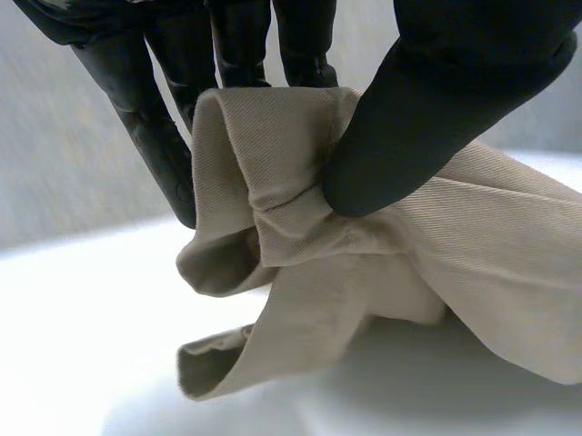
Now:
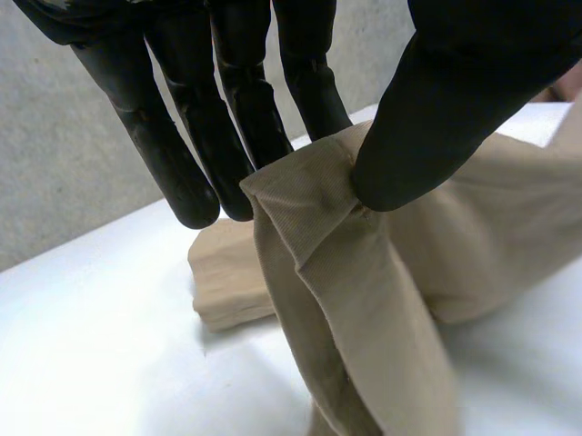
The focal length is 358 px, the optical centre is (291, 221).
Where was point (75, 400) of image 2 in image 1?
[65, 422]
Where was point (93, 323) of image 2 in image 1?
[128, 319]
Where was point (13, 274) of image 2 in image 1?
[70, 247]
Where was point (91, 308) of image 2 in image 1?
[132, 300]
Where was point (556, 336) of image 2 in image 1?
out of view
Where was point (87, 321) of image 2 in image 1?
[123, 314]
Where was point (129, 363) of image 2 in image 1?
[155, 388]
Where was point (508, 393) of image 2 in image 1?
out of view
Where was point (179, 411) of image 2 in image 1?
out of view
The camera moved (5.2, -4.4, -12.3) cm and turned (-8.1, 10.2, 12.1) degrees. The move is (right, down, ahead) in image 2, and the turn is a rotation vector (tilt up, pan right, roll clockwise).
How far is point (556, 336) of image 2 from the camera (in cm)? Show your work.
Same point in image 1: out of view, so can't triangulate
Depth by eye ≈ 27.2 cm
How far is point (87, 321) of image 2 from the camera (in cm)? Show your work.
Same point in image 1: (123, 314)
Lens distortion: small
Without the rotation = (123, 314) rotated by (8.1, -10.2, -12.1) degrees = (66, 310)
Shift in x = 66 - 87 = -21 px
Pixels from centre = 66 - 291 = -225 px
Depth = (focal length · move right - pixels from centre · move ahead) / shift = (358 · 5.2 - (-225) · (-12.3)) / (-21) = (1861.6 - 2767.5) / (-21) = -905.9 / (-21) = 43.1 cm
